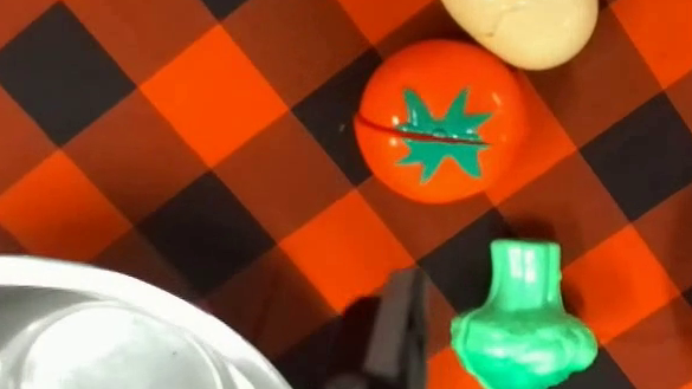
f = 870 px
For the point at [477, 30] and the point at [169, 200], which is farther from the camera? Reply in plain English. Comparing the point at [169, 200] and the point at [477, 30], the more distant object is the point at [169, 200].
I wonder if the tomato seen at [445, 120] is further away from the camera than the point at [577, 278]. No
Looking at this photo, what's the depth of the point at [46, 375]? Reply in plain English. The point at [46, 375] appears at a camera distance of 37.4 cm.
From the camera, how far is the point at [137, 73]? Reply in plain English. In camera coordinates, the point at [137, 73] has a depth of 34.0 cm.
Range to the point at [130, 129]? Reply in plain English. In camera coordinates, the point at [130, 129] has a depth of 34.7 cm.
From the camera, how far is the point at [622, 21]? Reply in plain English. The point at [622, 21] has a depth from the camera of 31.2 cm.
Tell me how far it is between the point at [137, 73] and the tomato seen at [445, 120]. Reply in plain English. A straight line from the point at [137, 73] to the tomato seen at [445, 120] would be 12.1 cm long.
